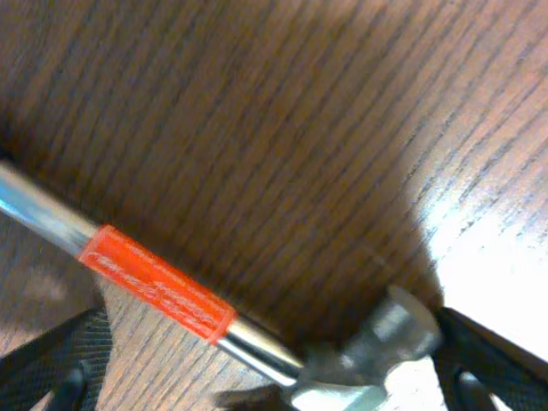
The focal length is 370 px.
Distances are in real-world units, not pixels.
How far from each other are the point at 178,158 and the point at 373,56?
0.047m

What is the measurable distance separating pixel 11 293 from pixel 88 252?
0.035m

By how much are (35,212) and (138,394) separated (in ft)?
0.199

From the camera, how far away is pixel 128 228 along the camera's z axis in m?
0.089

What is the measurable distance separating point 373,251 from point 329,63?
45 mm

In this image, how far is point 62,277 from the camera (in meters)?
0.093

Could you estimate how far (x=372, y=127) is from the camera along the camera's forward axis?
3.19 inches

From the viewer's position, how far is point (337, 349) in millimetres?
93

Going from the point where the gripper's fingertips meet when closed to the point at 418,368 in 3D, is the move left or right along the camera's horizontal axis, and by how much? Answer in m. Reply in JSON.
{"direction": "right", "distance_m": 0.041}

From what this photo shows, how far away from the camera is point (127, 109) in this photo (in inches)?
3.14

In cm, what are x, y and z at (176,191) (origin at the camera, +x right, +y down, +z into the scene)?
(-2.3, -0.3, 8.6)

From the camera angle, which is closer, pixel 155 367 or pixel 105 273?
pixel 105 273

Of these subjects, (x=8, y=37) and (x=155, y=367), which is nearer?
(x=8, y=37)

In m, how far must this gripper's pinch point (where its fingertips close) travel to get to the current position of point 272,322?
0.005

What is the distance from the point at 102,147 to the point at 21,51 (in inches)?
0.98

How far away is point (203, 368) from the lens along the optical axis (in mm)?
102

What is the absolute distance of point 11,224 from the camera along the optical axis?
8.8cm

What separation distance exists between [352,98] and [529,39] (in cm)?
3.7

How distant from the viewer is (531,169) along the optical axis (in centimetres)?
8.4

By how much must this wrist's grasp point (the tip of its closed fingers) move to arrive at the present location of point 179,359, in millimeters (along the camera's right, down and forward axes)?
(-24, 8, 6)

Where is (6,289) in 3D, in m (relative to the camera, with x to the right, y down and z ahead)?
(-0.069, 0.022, 0.094)

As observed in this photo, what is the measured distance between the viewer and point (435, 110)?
0.080 meters

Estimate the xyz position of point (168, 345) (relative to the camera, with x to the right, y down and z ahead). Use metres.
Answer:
(-0.029, 0.038, 0.100)

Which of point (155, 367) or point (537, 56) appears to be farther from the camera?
point (155, 367)
